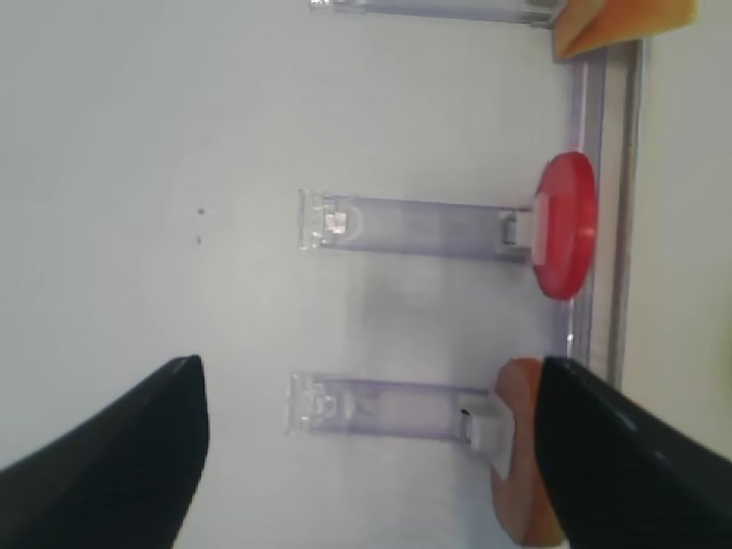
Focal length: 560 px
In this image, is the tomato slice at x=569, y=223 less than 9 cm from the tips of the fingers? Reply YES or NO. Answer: NO
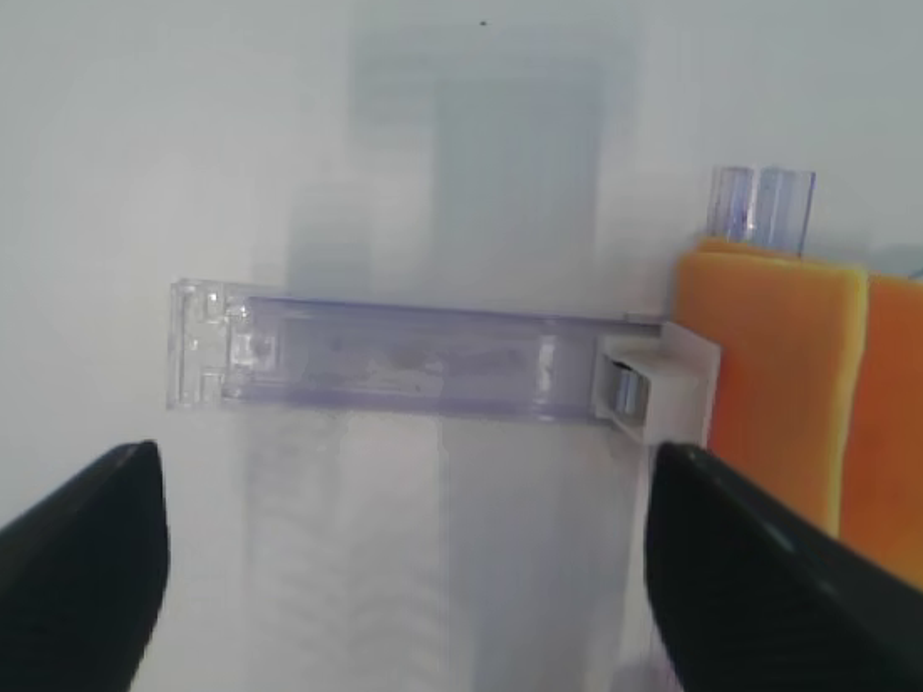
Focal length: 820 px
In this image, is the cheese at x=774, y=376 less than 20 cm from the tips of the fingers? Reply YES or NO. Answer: YES
